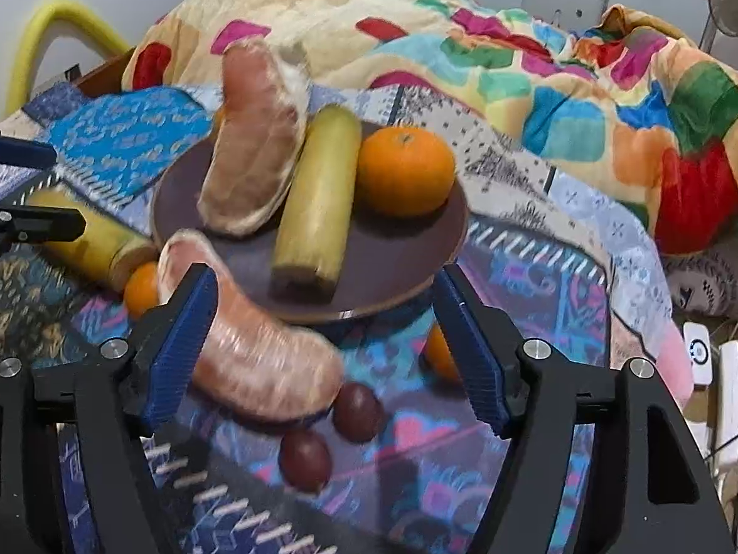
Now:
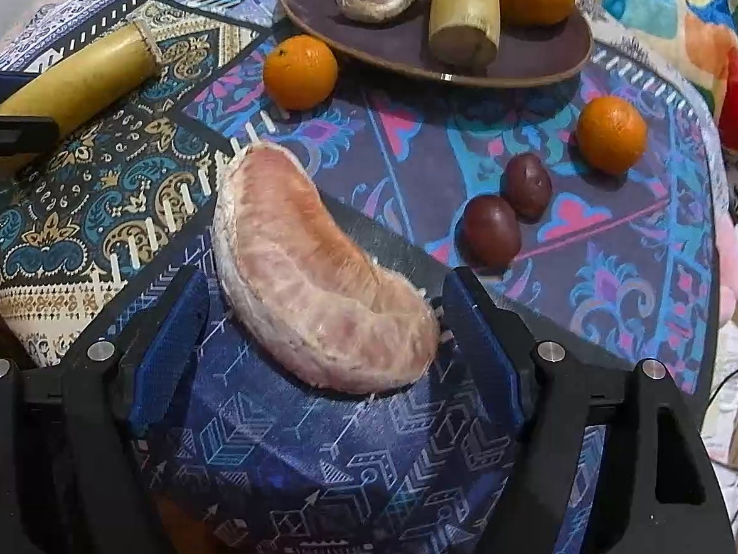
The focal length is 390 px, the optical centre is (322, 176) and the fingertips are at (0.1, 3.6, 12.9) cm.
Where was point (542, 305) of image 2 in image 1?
[359, 519]
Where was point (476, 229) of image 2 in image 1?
[288, 459]
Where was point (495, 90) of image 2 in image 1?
[332, 320]
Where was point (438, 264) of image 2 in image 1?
[260, 481]
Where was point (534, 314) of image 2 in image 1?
[352, 526]
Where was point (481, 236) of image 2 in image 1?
[291, 466]
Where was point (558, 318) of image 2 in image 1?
[376, 529]
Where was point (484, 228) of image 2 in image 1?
[294, 459]
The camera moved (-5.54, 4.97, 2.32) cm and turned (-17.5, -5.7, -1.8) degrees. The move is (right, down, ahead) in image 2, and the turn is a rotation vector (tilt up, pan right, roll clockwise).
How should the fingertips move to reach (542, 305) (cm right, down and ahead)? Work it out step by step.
Match in image 1: (359, 519)
Lens distortion: too large to triangulate
Estimated depth ≈ 11.7 cm
Right of the camera ≈ 7.9 cm
Down from the camera ≈ 4.6 cm
From the fingertips = (right, down, depth) − fingertips = (7.9, 4.6, 11.7) − (0.1, 3.6, 12.9) = (7.8, 1.0, -1.2) cm
If I closed now, would that point be between the fingertips? no
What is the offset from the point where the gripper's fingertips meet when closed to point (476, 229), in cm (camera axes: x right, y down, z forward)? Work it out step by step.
Match in image 1: (288, 459)
Lens distortion: too large to triangulate
Estimated depth ≈ 12.6 cm
Right of the camera ≈ 5.3 cm
Down from the camera ≈ 1.8 cm
From the fingertips = (right, down, depth) − fingertips = (5.3, 1.8, 12.6) − (0.1, 3.6, 12.9) = (5.2, -1.8, -0.3) cm
If I closed now, would that point be between the fingertips? no
